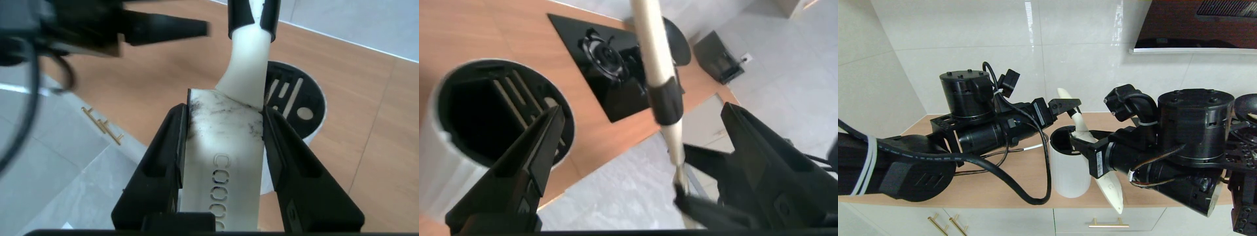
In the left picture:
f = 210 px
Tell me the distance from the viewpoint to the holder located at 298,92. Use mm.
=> Looks like 304 mm.
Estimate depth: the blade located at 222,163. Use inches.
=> It's about 4.8 in away.
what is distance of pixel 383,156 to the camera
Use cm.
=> Around 45.3 cm.
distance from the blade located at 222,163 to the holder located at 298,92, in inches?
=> It's about 8.9 in.
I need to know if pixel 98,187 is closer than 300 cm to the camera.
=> yes
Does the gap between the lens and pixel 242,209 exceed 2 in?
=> yes
